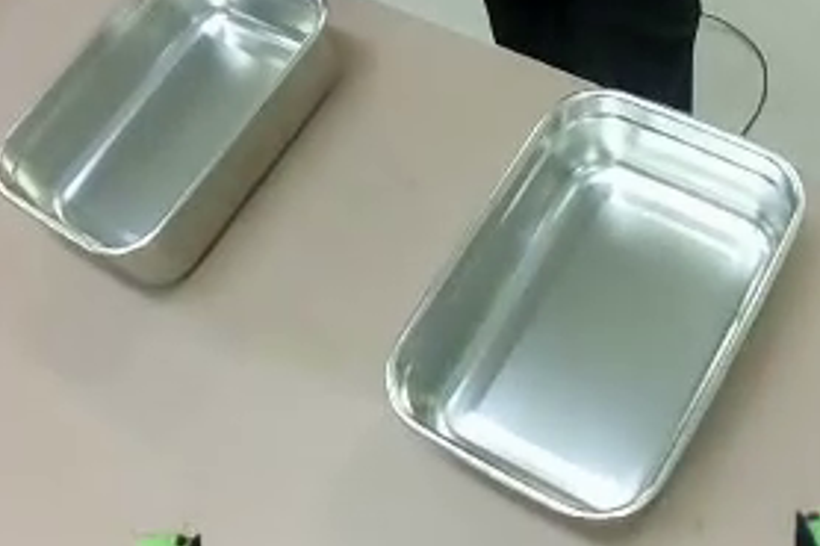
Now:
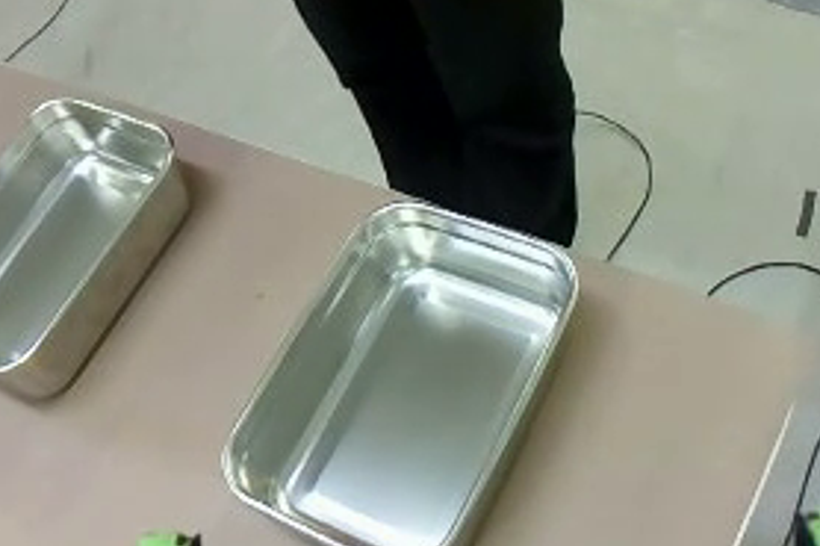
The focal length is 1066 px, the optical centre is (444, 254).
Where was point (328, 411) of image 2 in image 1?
[499, 323]
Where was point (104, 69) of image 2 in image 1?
out of view
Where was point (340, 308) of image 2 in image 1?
[519, 206]
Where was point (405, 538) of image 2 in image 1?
[590, 478]
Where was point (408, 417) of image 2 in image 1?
[590, 336]
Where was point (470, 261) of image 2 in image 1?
[667, 162]
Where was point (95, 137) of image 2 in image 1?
out of view
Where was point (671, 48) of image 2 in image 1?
out of view
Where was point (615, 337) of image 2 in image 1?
out of view
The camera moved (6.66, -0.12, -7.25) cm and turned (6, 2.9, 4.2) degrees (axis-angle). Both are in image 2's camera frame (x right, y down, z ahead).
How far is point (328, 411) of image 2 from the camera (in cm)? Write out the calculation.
Same point in image 1: (499, 323)
Lens distortion: small
Corrected for the turn = (499, 323) rotated by (-6, -2.9, -4.2) degrees = (454, 434)
Parallax in x = 454 - 328 = 126 px
Pixels from centre = 454 - 444 = 10 px
Depth = (focal length × move right - pixels from centre × move ahead) / parallax = (1066 × 6.66 - 10 × (-7.25)) / 126 = (7099.56 - (-72.5)) / 126 = 7172.06 / 126 = 56.9 cm
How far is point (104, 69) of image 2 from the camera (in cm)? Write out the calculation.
Same point in image 1: out of view, so can't triangulate
Estimated depth ≈ 211.1 cm
